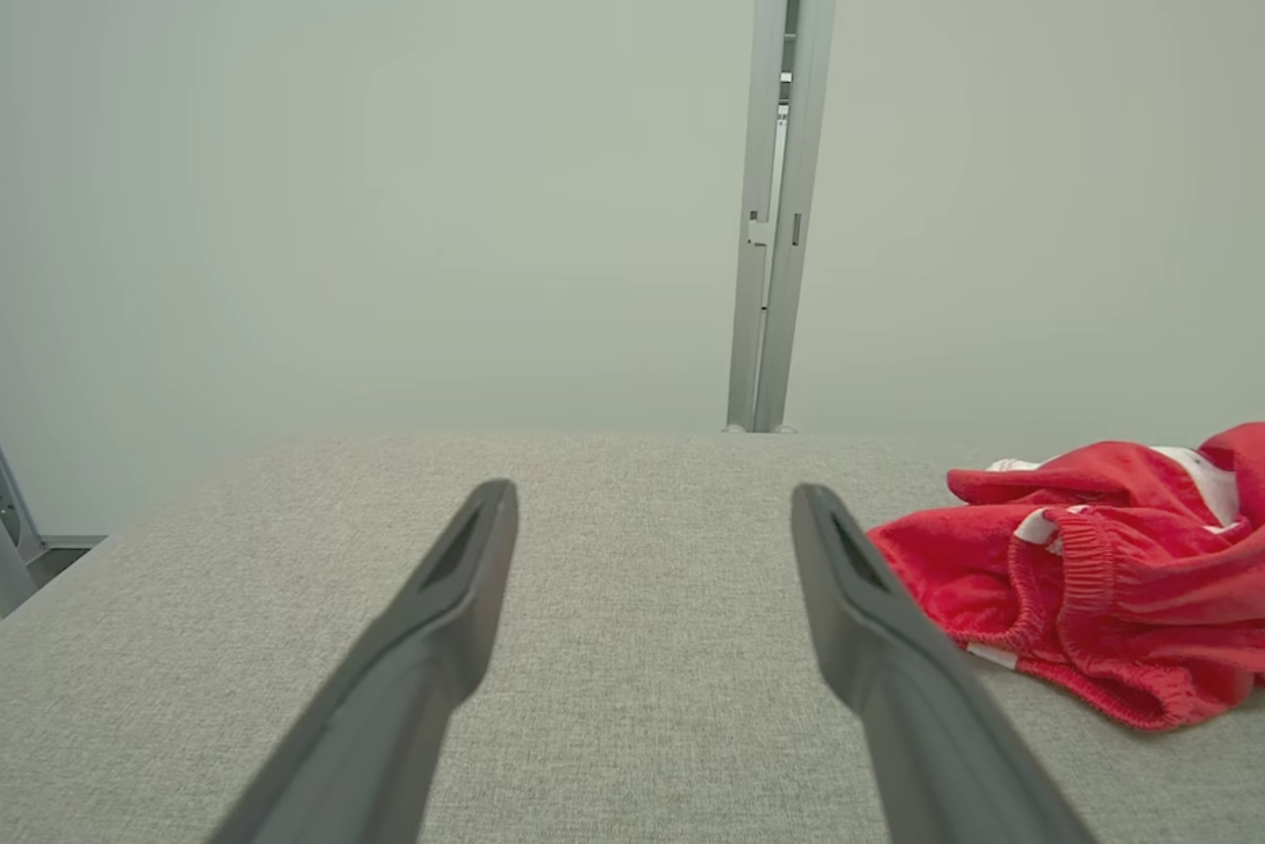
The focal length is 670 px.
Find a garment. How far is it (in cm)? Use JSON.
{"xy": [1144, 573], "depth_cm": 25.0}
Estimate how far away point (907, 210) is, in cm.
75.3
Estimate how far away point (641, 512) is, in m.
0.406
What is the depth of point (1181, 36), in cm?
66.9
